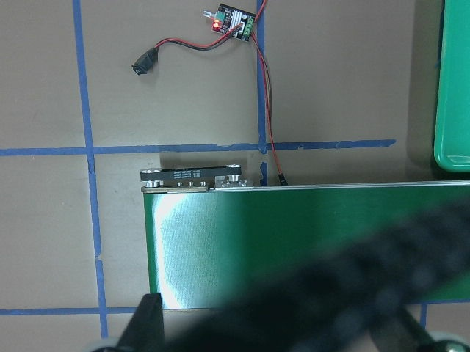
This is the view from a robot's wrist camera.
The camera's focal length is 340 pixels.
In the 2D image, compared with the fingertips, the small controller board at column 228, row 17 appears higher.
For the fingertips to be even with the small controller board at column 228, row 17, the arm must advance 31.1 centimeters.
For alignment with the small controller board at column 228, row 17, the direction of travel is left.
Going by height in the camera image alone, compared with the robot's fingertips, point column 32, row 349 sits lower.
